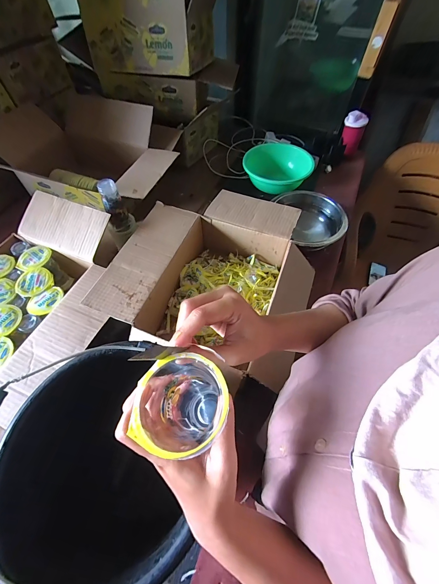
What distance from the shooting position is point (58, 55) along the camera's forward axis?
2.917 ft

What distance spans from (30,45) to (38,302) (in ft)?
2.779

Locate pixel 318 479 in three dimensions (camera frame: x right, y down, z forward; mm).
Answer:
(84, 159, 225)

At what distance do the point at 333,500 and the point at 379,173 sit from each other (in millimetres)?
1328

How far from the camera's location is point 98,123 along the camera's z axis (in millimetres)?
893

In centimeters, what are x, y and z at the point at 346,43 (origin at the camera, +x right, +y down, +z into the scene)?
(73.9, -145.6, 154.9)

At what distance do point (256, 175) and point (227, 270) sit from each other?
0.384 m

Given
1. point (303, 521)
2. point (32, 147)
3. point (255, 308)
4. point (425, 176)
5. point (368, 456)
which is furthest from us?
point (425, 176)

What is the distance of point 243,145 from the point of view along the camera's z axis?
1.103m

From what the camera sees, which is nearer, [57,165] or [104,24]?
[104,24]

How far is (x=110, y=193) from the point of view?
0.623 meters

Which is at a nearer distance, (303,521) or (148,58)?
(303,521)

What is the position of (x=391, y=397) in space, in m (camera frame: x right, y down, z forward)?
(0.127, 0.078, 0.197)

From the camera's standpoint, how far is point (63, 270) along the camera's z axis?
27.54 inches

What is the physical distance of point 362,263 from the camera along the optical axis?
4.387ft

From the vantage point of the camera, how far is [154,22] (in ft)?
2.434

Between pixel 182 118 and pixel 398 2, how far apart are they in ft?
2.461

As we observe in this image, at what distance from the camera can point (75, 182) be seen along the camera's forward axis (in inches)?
33.05

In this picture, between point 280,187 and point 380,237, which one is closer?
point 280,187

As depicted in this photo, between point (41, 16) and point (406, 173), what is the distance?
56.87 inches

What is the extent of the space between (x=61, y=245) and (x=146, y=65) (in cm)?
63.4

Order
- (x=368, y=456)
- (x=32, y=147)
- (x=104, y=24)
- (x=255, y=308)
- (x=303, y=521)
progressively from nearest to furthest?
(x=368, y=456), (x=303, y=521), (x=255, y=308), (x=104, y=24), (x=32, y=147)

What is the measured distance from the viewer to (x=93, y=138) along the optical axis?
90.7 cm
